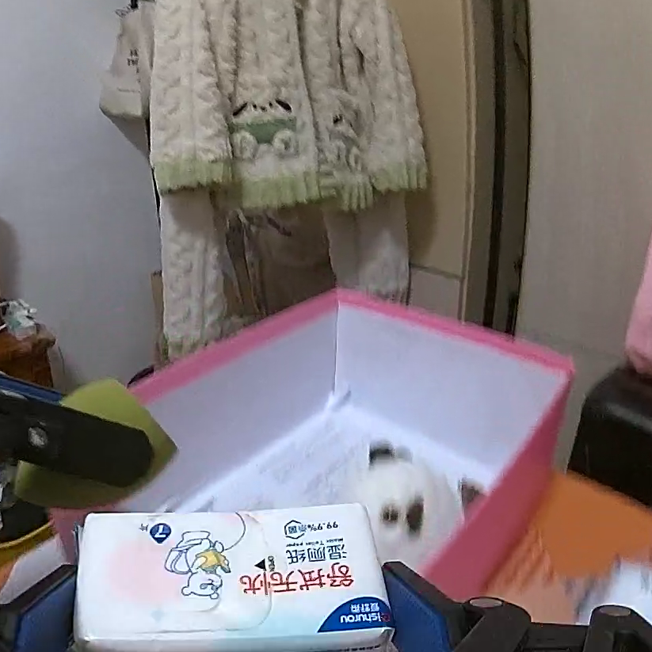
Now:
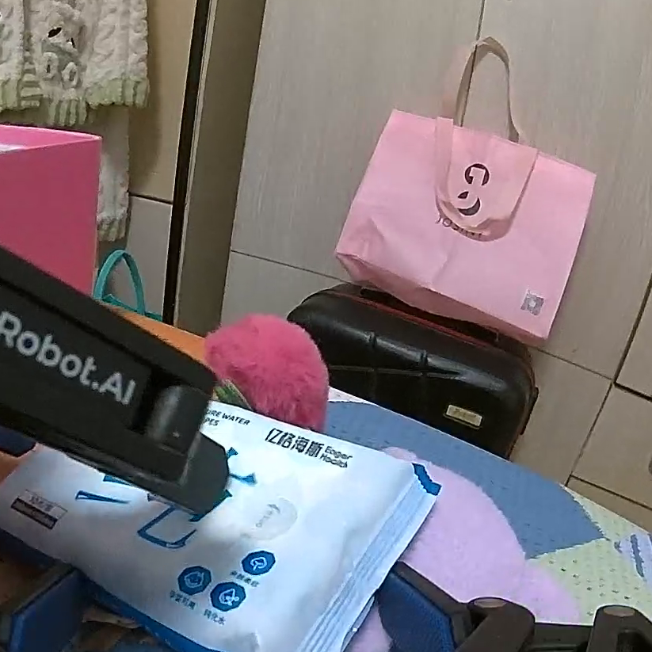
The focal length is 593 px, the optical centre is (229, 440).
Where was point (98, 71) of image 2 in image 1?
[383, 157]
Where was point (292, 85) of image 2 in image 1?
[567, 177]
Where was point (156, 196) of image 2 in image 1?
[436, 269]
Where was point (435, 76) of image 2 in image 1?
out of view
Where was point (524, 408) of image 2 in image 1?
out of view
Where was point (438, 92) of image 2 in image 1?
out of view
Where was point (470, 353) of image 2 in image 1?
out of view
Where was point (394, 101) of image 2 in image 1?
out of view
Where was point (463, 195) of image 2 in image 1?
out of view
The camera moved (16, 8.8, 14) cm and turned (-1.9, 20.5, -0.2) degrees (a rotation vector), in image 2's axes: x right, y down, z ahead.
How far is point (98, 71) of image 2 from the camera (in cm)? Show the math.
Same point in image 1: (383, 157)
Lens distortion: too large to triangulate
Depth by eye ≈ 90.1 cm
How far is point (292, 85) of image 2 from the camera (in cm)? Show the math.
Same point in image 1: (567, 177)
Lens distortion: too large to triangulate
Depth by eye ≈ 82.7 cm
